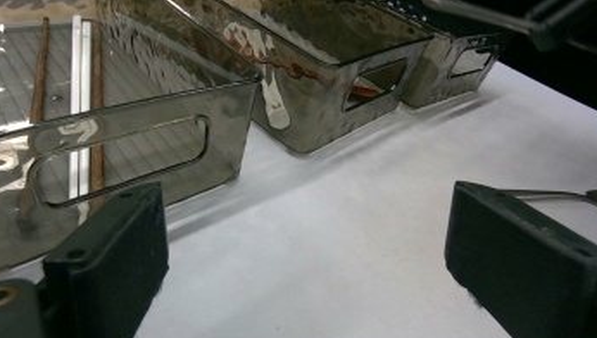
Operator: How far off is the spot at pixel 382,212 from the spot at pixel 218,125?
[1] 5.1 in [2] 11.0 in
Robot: 1
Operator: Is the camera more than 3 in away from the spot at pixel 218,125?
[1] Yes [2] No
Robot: 1
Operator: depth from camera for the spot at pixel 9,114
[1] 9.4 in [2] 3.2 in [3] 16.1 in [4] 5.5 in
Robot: 1
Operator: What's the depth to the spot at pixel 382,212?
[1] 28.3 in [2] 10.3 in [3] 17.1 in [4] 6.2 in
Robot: 2
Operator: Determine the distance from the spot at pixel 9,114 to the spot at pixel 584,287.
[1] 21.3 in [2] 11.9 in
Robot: 2
